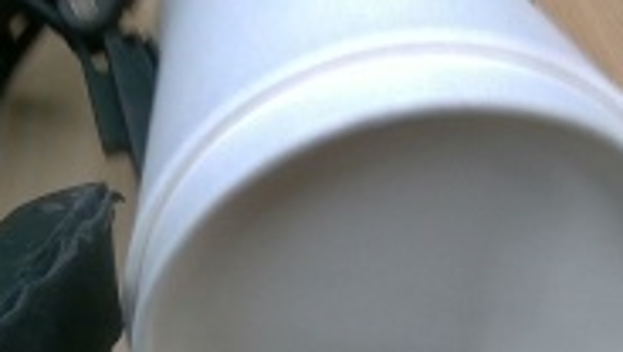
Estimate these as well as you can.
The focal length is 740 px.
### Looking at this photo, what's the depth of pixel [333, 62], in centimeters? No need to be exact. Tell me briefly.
From the viewpoint of this photo, pixel [333, 62] is 7 centimetres away.

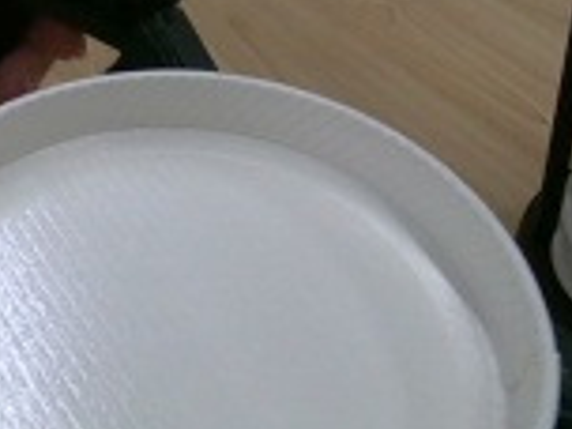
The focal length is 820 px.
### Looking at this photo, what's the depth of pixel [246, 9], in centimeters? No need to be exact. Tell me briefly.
From the viewpoint of this photo, pixel [246, 9] is 42 centimetres away.

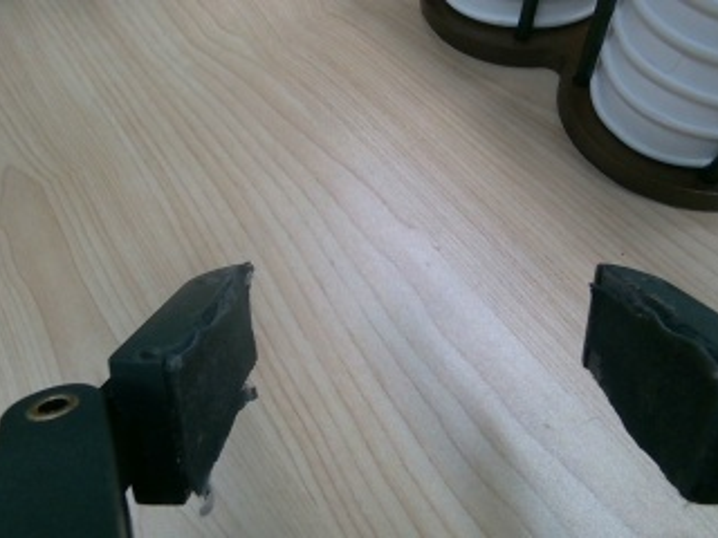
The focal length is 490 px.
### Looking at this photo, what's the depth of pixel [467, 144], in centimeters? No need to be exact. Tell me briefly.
From the viewpoint of this photo, pixel [467, 144] is 21 centimetres away.

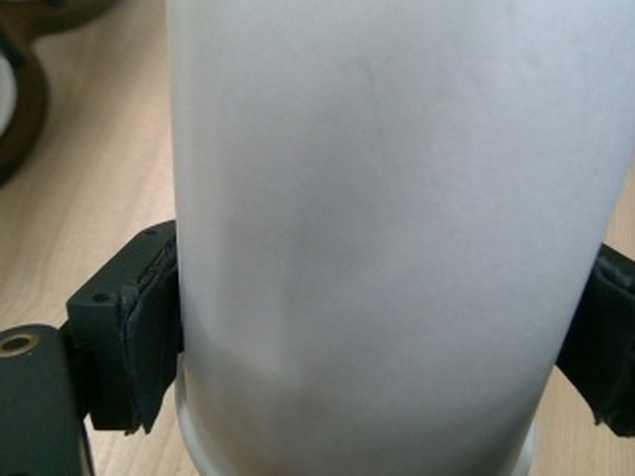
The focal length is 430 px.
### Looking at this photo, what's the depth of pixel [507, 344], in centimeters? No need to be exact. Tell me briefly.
From the viewpoint of this photo, pixel [507, 344] is 5 centimetres away.

